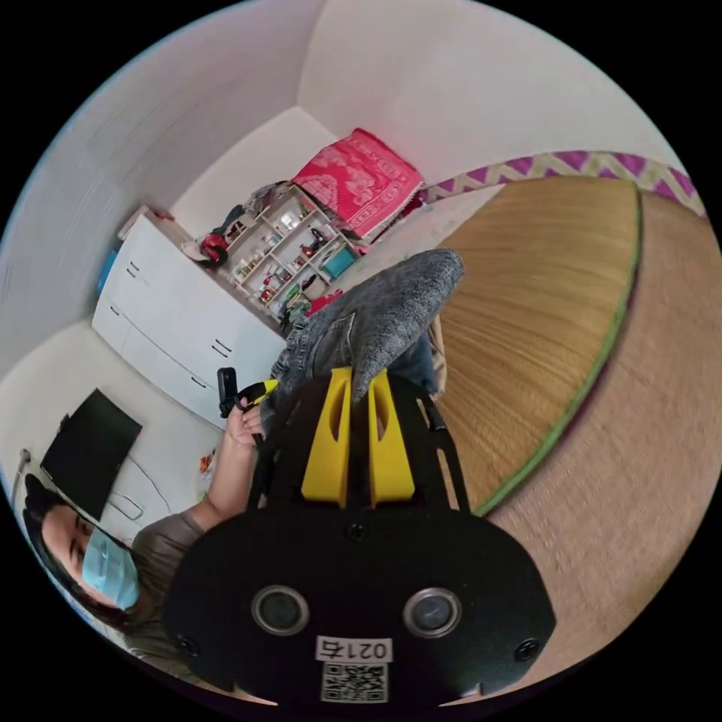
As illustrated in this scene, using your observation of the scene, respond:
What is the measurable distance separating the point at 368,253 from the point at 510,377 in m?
1.90

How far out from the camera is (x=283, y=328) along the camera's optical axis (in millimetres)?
2013

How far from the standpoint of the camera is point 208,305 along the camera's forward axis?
151.3cm

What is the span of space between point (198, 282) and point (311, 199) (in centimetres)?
133.2

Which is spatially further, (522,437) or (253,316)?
(253,316)

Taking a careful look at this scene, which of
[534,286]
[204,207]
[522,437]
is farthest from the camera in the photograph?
[204,207]

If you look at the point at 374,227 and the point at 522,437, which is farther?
the point at 374,227

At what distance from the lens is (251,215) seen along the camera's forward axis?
1650 mm

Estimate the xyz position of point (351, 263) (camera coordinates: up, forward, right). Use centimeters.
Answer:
(110.5, 211.1, -14.8)

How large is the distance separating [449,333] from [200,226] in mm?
2677

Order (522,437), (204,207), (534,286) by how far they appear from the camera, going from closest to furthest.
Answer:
(522,437), (534,286), (204,207)

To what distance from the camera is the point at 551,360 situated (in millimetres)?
328

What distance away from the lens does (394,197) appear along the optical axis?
158.8 centimetres

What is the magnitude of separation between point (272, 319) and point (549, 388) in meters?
2.24

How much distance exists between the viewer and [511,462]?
0.29 m

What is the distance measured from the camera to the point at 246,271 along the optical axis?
1.94 m

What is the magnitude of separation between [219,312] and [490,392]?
2.01 metres

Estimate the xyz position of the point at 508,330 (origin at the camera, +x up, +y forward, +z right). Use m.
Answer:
(0.088, 0.439, 0.342)

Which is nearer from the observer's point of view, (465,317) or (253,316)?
(465,317)

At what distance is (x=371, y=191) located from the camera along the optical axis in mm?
1561

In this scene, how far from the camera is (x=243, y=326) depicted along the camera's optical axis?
1.72 meters

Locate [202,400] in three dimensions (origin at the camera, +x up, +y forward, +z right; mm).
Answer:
(-330, 1763, -1634)

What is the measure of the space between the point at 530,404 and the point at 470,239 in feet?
2.68
